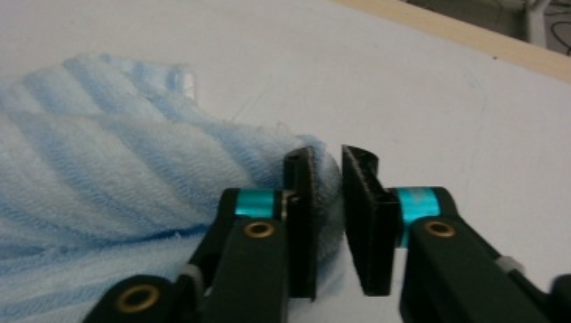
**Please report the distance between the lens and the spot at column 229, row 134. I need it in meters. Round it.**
approx. 0.12 m

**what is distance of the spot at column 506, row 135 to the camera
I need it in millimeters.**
approx. 202 mm

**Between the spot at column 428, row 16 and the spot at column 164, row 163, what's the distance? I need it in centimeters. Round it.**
approx. 27 cm

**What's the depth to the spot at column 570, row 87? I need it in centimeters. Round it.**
approx. 23 cm

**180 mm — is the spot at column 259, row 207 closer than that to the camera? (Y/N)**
Y

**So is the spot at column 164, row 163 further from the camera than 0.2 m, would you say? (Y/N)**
N

